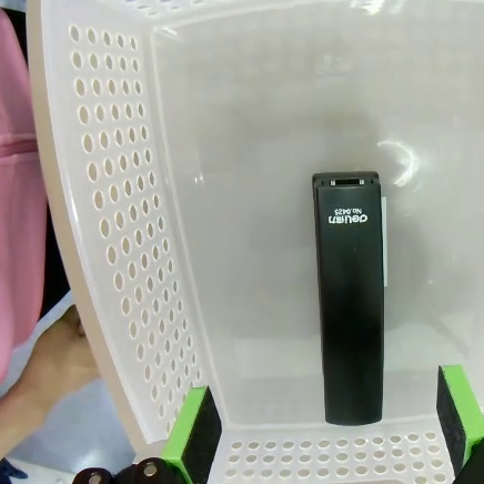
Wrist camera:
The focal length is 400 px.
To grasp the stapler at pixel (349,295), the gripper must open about 2.8 centimetres.
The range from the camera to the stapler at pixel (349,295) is 17.3 centimetres.
